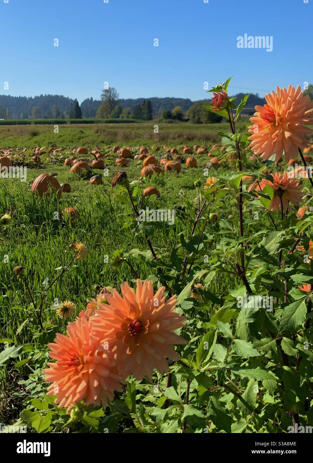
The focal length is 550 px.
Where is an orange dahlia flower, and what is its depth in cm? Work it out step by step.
Location: (140, 328)
Opposite edges: (126, 283), (151, 377)
Size in pixels = √((151 − 126)² + (377 − 283)²) = 97 px
Real size ≈ 13.3 cm
Depth = focal length × real size ÷ size in pixels = 550 × 13.3 ÷ 97 = 75.4 cm
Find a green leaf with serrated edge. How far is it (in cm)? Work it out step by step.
Location: (254, 373)
Opposite edges: (231, 370), (277, 378)
Size in pixels = √((277 − 231)² + (378 − 370)²) = 47 px
Real size ≈ 7.2 cm
Depth = focal length × real size ÷ size in pixels = 550 × 7.2 ÷ 47 = 84.3 cm
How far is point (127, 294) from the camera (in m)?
0.742
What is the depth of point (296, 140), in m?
0.999
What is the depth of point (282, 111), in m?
1.000
